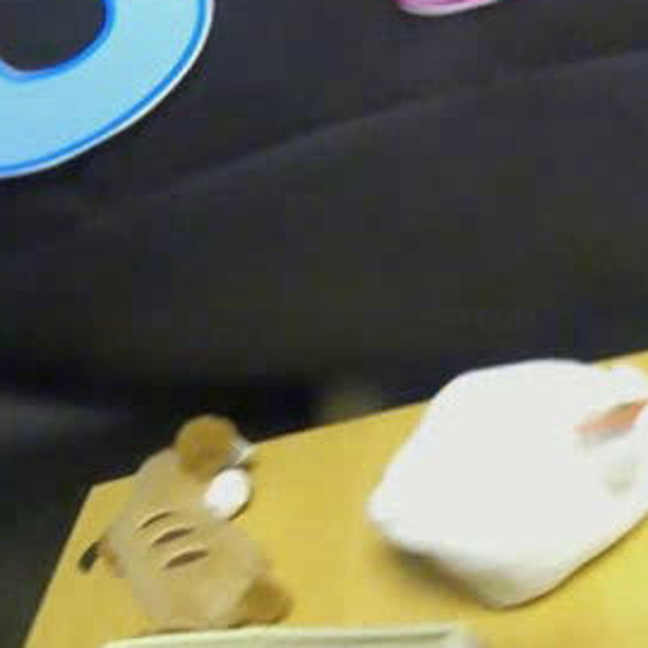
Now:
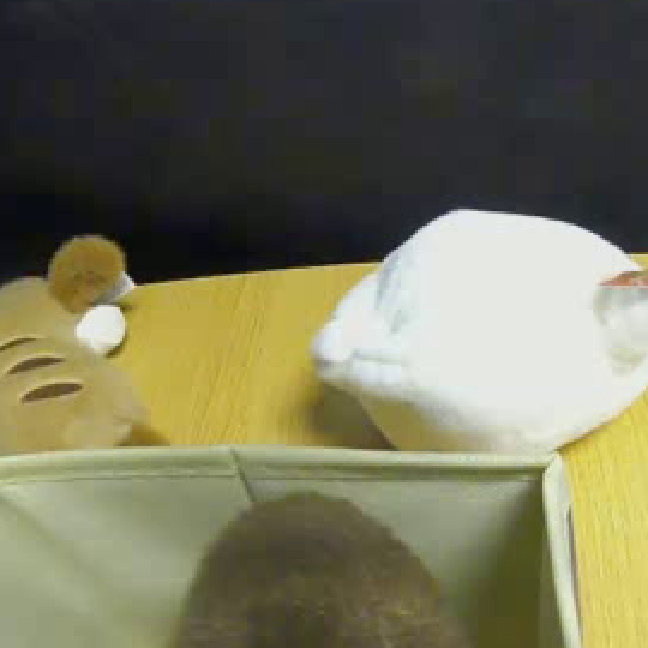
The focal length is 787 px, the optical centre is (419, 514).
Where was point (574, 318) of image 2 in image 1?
[562, 460]
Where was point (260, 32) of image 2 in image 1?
[292, 213]
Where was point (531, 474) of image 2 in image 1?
[444, 639]
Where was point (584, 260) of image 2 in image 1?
[566, 406]
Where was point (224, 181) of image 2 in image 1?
[309, 340]
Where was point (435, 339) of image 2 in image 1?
[442, 495]
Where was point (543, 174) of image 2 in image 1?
[581, 284]
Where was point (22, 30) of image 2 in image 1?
[96, 241]
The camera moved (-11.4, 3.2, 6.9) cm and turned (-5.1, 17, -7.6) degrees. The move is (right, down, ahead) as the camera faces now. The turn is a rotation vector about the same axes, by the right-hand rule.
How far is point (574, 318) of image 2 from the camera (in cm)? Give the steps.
Same point in image 1: (562, 460)
Lens distortion: too large to triangulate
Depth by eye ≈ 34.0 cm
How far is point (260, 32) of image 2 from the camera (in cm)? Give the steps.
Same point in image 1: (292, 213)
Lens distortion: too large to triangulate
Depth by eye ≈ 43.7 cm
